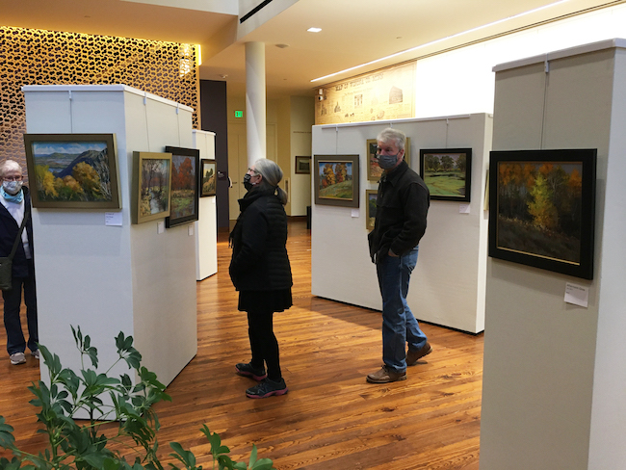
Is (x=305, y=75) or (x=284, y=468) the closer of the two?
(x=284, y=468)

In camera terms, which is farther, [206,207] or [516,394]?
[206,207]

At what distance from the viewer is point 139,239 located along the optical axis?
4109mm

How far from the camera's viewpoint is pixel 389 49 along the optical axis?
37.0 ft

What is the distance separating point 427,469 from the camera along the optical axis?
3.42 m

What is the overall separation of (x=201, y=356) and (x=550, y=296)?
377cm

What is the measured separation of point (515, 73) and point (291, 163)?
619 inches

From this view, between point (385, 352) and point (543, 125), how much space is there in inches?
111

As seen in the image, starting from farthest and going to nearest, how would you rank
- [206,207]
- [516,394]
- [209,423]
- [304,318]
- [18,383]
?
[206,207]
[304,318]
[18,383]
[209,423]
[516,394]

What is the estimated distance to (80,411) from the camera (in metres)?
4.19

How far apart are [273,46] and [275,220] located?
7775mm

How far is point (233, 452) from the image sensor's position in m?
3.64

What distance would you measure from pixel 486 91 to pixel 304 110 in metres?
9.02

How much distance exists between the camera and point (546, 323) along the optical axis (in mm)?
2631

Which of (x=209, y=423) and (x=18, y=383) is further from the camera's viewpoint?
(x=18, y=383)

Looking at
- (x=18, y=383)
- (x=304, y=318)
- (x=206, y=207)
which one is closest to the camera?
(x=18, y=383)

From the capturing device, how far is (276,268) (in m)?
4.23

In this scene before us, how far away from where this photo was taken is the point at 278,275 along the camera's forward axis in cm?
424

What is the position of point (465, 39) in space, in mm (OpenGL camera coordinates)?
(2833, 3620, -10070)

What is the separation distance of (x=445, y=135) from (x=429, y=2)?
9.69 feet

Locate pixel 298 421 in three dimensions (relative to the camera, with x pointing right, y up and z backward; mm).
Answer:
(-112, -1400, -4074)

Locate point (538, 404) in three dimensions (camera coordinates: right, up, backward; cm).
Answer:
(113, -84, -270)

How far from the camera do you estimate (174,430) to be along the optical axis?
3914 mm
